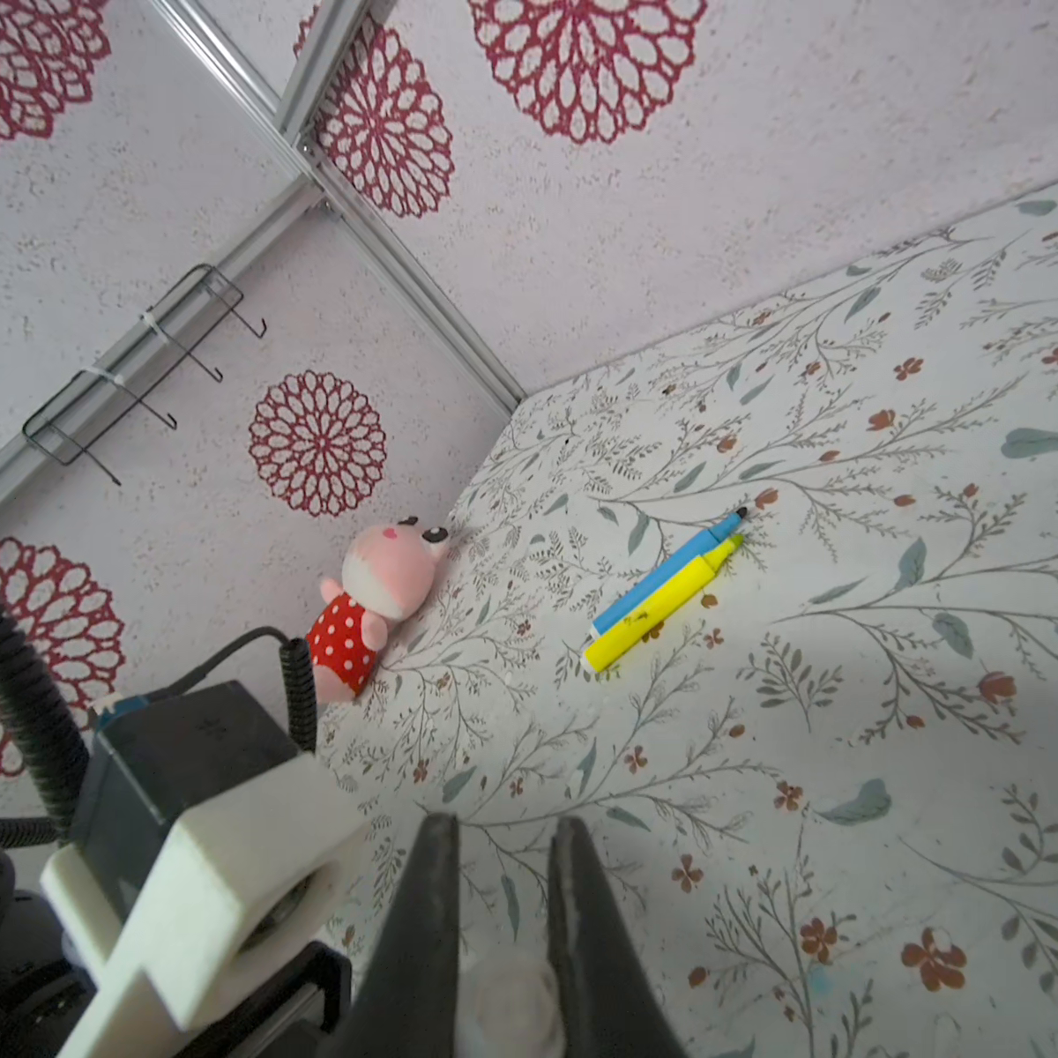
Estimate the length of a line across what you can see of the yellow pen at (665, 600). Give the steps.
True span ≈ 11.7 cm
Endpoints: (589, 663), (742, 538)
Apparent span = √((742 - 589)² + (663 - 538)²) = 198 px
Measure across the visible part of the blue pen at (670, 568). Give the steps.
True span ≈ 12.0 cm
Endpoints: (591, 629), (746, 510)
Apparent span = √((746 - 591)² + (629 - 510)²) = 195 px
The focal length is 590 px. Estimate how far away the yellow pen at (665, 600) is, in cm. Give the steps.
Distance from the camera = focal length · true span / apparent span = 590 · 11.7 / 198 = 34.9 cm
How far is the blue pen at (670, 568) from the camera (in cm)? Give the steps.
Distance from the camera = focal length · true span / apparent span = 590 · 12.0 / 195 = 36.3 cm
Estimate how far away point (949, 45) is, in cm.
38.4
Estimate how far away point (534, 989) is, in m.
0.06
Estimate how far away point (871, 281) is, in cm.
43.4
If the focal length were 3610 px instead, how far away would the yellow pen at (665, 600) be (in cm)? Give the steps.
Distance from the camera = focal length · true span / apparent span = 3610 · 11.7 / 198 = 213.3 cm
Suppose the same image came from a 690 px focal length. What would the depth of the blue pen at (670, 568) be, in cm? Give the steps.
Distance from the camera = focal length · true span / apparent span = 690 · 12.0 / 195 = 42.5 cm
